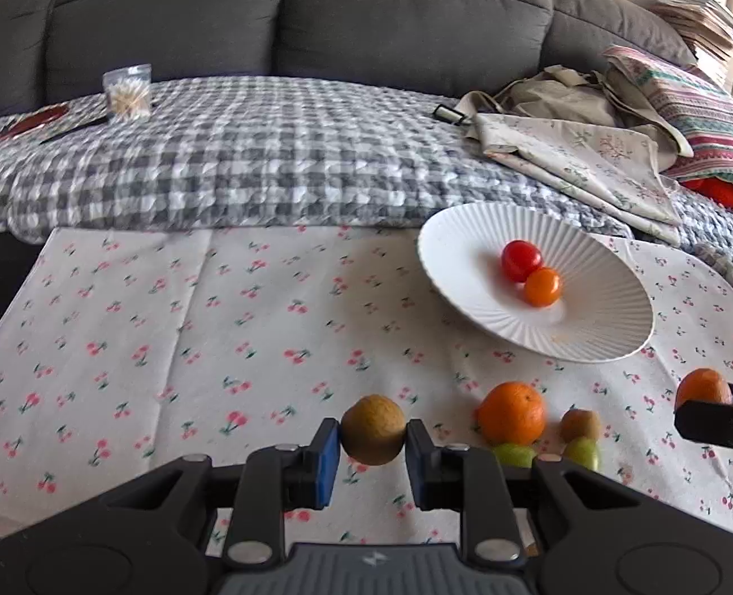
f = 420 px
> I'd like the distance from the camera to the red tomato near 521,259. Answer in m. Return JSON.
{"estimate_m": 0.360}
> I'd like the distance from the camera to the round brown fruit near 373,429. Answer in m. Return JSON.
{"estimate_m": 0.139}
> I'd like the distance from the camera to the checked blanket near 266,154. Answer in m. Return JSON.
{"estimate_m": 0.417}
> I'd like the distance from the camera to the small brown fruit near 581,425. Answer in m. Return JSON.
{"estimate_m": 0.239}
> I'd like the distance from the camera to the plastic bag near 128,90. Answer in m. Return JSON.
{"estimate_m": 0.476}
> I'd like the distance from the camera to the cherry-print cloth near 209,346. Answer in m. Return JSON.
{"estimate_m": 0.287}
